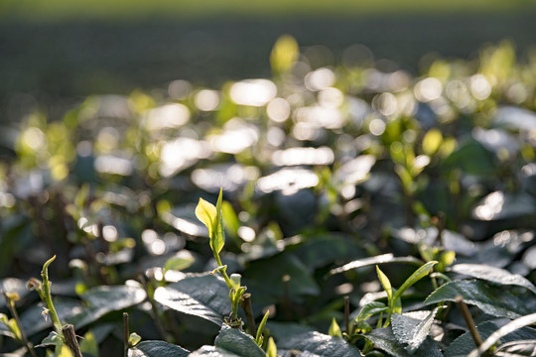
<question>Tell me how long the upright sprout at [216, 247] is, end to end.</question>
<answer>Roughly 7 centimetres at its longest.</answer>
